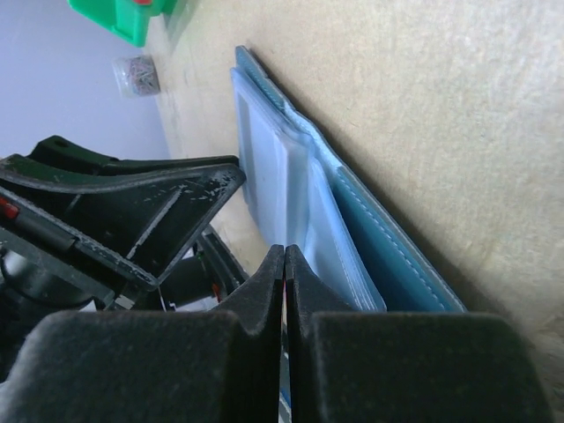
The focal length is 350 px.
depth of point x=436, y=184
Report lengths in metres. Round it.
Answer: Approx. 0.09 m
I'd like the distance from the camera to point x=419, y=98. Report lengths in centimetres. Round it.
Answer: Approx. 8 cm
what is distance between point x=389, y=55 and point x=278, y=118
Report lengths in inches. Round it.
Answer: Approx. 2 in
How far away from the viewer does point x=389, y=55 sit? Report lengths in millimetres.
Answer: Approx. 89 mm
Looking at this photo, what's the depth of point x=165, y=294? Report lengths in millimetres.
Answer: Approx. 445 mm
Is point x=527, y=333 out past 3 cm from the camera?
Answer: Yes
